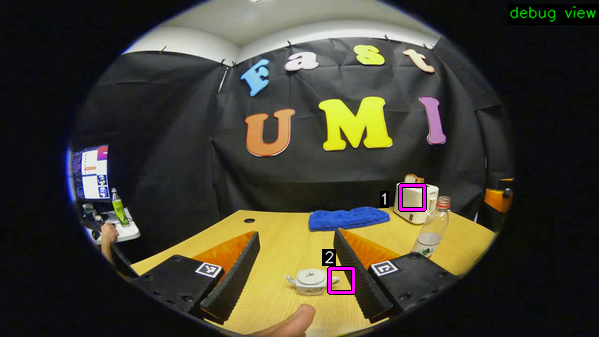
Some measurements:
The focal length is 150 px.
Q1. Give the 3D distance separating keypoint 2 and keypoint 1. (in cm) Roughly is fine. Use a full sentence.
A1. A string stretched from keypoint 2 to keypoint 1 would measure 42 cm.

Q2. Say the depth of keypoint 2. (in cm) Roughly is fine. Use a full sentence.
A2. Keypoint 2 sits 23 cm from the camera.

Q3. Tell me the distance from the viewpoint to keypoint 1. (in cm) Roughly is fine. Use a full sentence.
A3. Relative to the camera, keypoint 1 sits at a depth of 43 cm.

